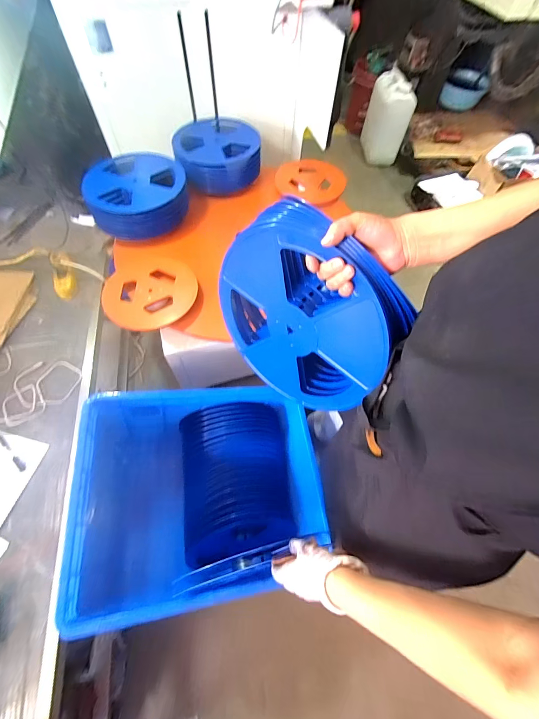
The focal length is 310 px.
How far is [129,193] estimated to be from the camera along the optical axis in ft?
3.28

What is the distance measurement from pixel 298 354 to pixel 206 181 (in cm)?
90.8

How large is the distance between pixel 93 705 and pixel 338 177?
5.968 feet

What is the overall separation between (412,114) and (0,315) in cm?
248.8

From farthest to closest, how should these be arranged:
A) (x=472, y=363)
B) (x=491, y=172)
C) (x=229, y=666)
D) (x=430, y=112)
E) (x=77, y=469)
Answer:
(x=430, y=112) > (x=491, y=172) > (x=229, y=666) > (x=77, y=469) > (x=472, y=363)

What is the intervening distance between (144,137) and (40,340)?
1.04 metres

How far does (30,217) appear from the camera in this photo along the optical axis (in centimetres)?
186.9

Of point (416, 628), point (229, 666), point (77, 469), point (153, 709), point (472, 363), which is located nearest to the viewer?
point (472, 363)

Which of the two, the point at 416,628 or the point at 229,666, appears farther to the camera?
the point at 229,666

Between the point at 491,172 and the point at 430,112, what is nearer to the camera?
the point at 491,172

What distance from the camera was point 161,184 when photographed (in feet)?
3.40

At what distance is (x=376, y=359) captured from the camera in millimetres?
438

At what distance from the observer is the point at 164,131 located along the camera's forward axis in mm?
1373

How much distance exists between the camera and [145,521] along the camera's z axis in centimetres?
105.2

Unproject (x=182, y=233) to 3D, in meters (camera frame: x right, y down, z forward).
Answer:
(-0.312, -0.451, 1.107)

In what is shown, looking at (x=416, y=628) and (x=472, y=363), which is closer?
(x=472, y=363)

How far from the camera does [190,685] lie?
37.09 inches

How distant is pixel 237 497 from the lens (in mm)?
868

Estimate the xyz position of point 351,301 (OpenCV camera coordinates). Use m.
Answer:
(0.110, -0.078, 0.415)

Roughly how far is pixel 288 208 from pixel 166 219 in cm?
76.1

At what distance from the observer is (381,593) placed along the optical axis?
1.207 ft

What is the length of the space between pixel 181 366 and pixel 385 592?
0.83 m

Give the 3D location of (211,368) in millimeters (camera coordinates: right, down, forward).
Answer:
(-208, 32, 1120)
